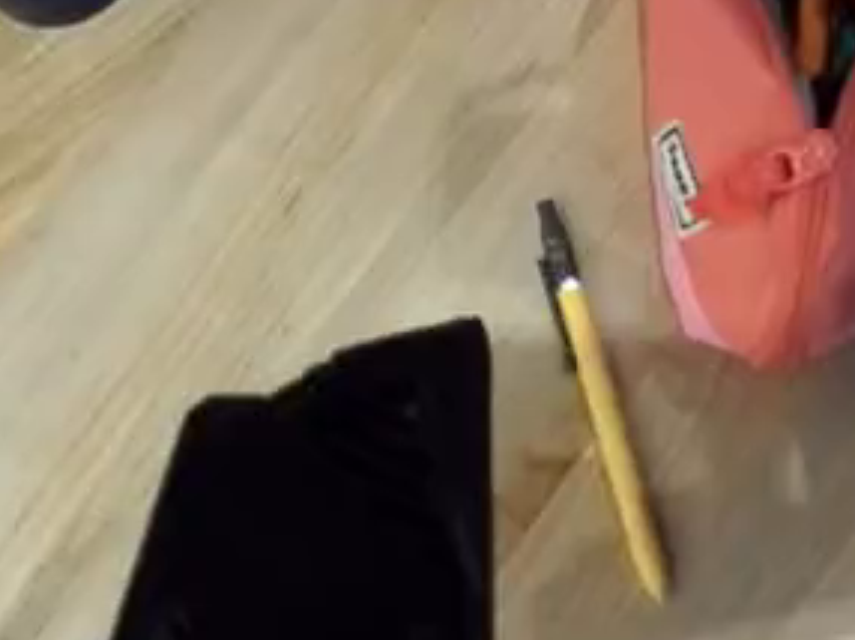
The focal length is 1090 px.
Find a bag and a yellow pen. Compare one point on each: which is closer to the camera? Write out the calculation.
Bag: pixel (781, 180), depth ≈ 31.7 cm
Yellow pen: pixel (557, 243), depth ≈ 40.1 cm
Depths: 31.7 < 40.1
Closer: bag
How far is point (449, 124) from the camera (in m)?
0.420
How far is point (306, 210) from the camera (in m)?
0.419
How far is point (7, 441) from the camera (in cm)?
41.4
